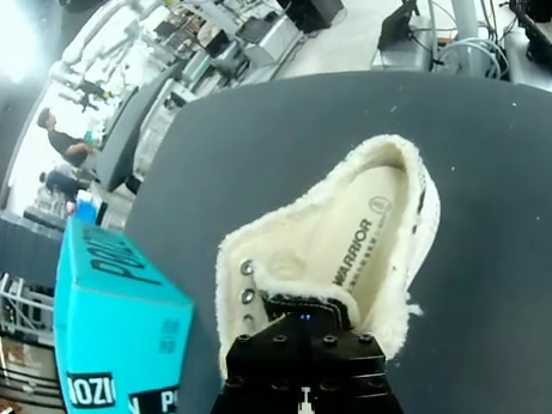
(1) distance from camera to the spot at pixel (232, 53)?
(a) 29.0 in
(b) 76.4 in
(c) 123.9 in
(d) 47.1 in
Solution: (b)
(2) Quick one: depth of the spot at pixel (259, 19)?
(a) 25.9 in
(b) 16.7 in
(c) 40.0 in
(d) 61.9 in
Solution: (d)
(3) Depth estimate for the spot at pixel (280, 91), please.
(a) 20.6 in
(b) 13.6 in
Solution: (b)
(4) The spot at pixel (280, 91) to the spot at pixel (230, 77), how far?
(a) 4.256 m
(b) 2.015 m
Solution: (b)
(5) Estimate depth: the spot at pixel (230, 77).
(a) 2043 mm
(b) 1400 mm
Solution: (a)
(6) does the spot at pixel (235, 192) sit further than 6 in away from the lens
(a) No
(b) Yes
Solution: (b)
